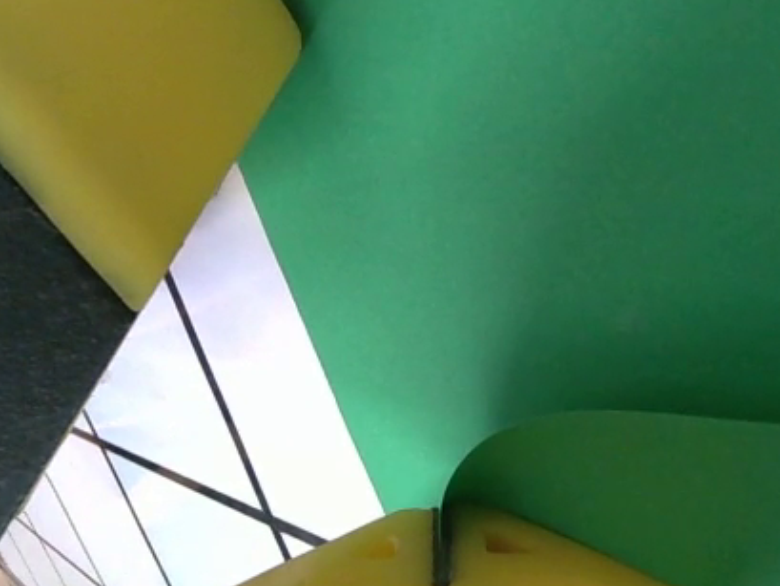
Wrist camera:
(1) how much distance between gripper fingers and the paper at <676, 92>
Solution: 61 mm
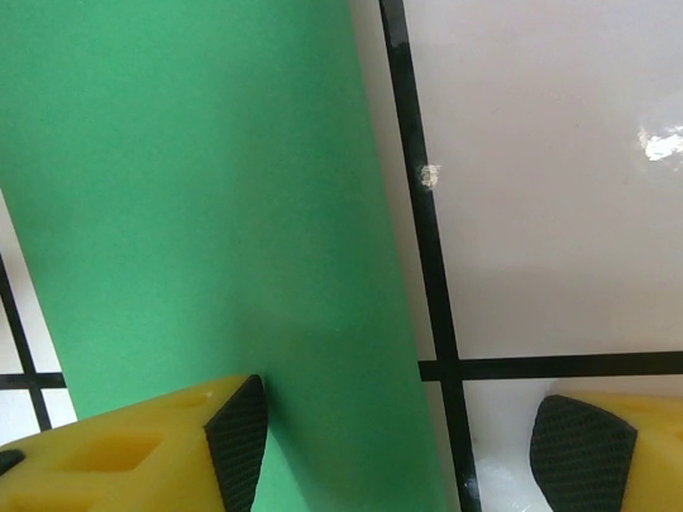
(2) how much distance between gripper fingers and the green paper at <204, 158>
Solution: 57 mm
